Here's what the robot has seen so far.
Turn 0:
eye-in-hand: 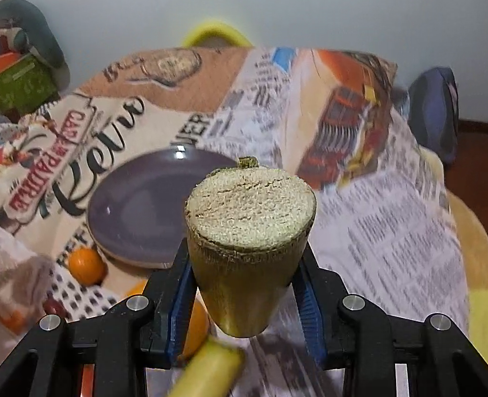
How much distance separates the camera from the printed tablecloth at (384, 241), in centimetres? 27.7 cm.
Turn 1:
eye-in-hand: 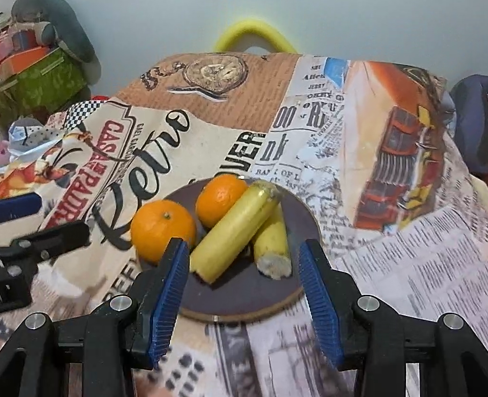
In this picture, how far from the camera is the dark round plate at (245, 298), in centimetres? 26.7 cm.
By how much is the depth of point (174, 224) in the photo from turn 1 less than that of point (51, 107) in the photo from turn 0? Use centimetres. 18.2 cm.
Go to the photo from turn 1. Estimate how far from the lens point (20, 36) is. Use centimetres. 100.2 cm.
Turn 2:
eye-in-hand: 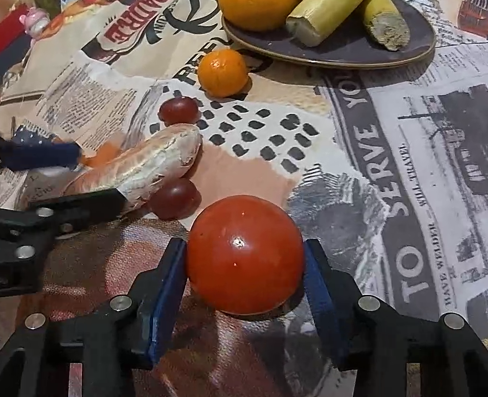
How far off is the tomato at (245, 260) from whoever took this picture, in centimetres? 10.3 cm.
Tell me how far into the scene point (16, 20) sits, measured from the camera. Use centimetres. 63.5 cm.
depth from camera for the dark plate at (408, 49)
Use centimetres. 18.7 cm.
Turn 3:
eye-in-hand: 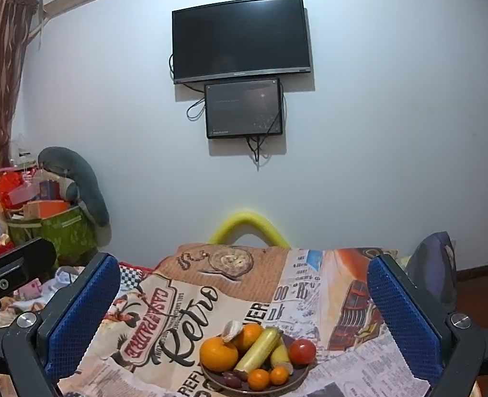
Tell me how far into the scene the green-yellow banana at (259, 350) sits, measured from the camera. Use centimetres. 46.3 cm.
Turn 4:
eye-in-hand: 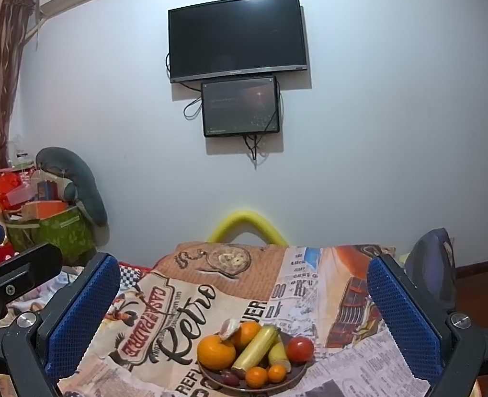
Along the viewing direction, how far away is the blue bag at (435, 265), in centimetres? 128.6 cm.
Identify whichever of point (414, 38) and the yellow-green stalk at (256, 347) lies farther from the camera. Point (414, 38).
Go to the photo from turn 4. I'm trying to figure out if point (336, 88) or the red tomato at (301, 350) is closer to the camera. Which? The red tomato at (301, 350).
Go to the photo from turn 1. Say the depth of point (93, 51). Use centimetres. 131.0 cm.
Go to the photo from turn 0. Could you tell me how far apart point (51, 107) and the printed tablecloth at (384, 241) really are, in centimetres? 58.2 cm.
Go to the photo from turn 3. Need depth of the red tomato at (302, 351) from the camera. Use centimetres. 45.7 cm.
